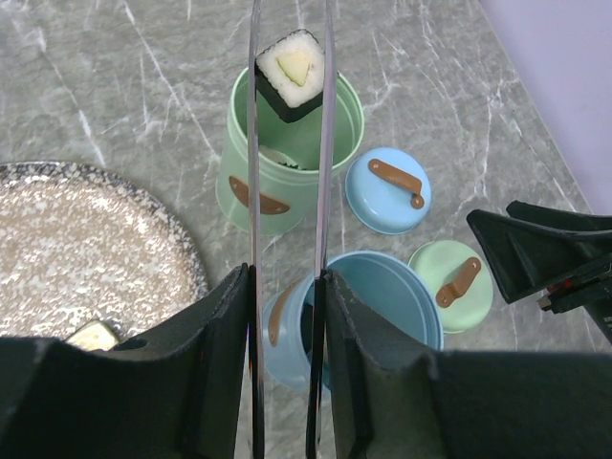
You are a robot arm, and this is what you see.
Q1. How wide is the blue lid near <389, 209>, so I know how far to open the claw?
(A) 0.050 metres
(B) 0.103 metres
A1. (B)

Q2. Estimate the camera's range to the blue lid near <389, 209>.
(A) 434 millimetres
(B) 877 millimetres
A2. (A)

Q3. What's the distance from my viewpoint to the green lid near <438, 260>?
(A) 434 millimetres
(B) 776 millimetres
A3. (A)

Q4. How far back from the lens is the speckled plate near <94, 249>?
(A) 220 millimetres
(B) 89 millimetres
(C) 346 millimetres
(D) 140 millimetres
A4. (C)

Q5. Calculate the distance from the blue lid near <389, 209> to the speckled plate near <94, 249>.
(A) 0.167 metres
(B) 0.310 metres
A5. (B)

